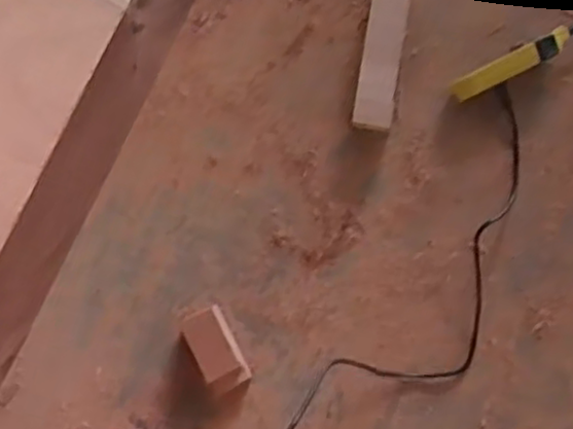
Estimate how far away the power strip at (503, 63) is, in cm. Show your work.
Edges: (452, 95), (569, 35)
Actual size ≈ 19.5 cm
Apparent size = √((569 - 452)² + (95 - 35)²) = 131 px
Focal length ≈ 730 px
Distance from the camera = focal length · actual size / apparent size = 730 · 19.5 / 131 = 108.7 cm
